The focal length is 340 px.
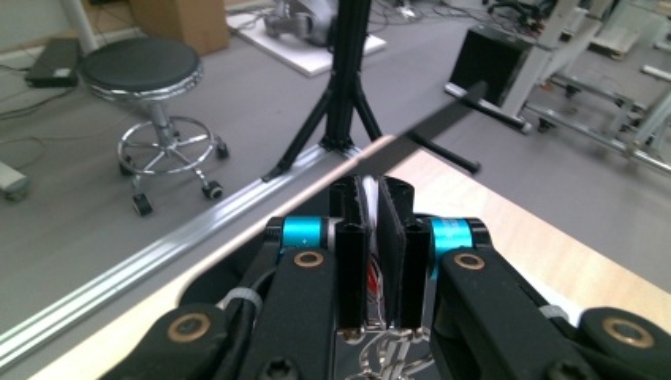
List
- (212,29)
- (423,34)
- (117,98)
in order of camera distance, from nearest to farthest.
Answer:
(117,98)
(212,29)
(423,34)

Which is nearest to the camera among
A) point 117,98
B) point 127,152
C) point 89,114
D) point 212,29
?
point 117,98

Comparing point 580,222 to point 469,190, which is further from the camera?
point 580,222

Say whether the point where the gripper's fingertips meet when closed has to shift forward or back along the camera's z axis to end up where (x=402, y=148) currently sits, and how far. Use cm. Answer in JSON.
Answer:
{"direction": "forward", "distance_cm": 9.2}

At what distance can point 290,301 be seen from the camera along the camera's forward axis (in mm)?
58

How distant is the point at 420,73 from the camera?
2.081 meters

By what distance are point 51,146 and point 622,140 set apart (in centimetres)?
250.1

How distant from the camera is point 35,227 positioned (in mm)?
1068

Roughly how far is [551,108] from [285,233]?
2.300 metres

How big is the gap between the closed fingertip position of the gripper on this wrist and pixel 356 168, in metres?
0.066

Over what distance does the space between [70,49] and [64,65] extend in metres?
0.167

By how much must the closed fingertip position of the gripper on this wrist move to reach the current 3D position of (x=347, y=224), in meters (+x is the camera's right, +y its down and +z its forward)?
(-0.007, 0.002, -0.028)

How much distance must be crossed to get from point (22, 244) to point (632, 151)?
7.805ft

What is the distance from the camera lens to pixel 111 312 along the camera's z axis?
0.923 meters

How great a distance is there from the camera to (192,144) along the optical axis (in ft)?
4.497

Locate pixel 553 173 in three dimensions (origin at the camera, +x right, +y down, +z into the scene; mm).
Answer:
(986, -71, 1531)

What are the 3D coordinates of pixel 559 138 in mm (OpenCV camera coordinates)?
(1158, -260, 1747)

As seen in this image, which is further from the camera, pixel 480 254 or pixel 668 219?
pixel 668 219

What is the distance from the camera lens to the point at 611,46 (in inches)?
103.85

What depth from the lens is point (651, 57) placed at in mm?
2749

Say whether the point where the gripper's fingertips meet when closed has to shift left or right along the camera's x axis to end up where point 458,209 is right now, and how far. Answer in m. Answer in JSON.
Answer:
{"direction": "right", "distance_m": 0.154}

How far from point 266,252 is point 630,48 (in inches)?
153.51

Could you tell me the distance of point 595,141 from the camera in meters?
1.625

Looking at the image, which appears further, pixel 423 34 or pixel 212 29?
pixel 423 34

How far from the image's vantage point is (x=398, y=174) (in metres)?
0.498

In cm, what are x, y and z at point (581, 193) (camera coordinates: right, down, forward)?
(105.2, 2.1, 144.4)

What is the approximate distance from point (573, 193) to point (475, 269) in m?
1.688
